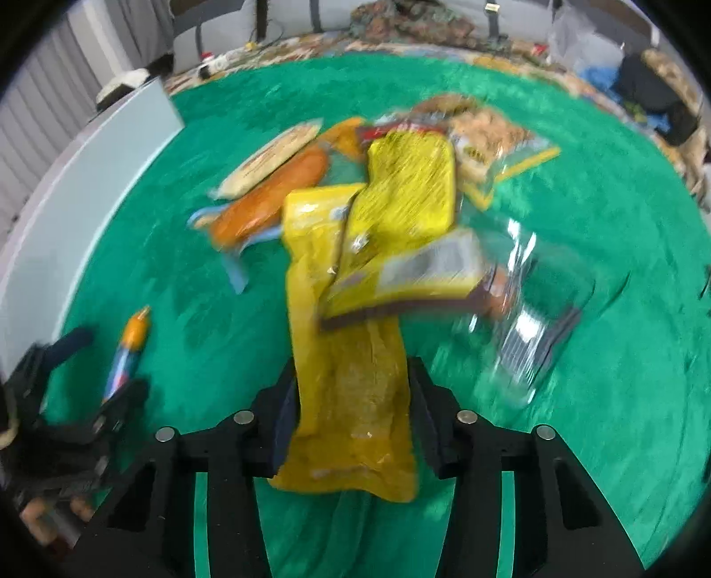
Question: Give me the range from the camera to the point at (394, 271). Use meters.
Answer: It's about 0.103 meters away.

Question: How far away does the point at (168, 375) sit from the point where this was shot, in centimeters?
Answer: Somewhere near 13.6 centimeters.

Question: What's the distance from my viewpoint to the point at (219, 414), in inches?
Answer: 4.9 inches from the camera.

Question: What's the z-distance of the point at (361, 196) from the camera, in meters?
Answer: It's roughly 0.132 meters from the lens.

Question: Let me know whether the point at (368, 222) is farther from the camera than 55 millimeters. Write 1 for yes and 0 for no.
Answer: 1

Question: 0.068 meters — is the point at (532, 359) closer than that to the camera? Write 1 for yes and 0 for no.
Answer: 0

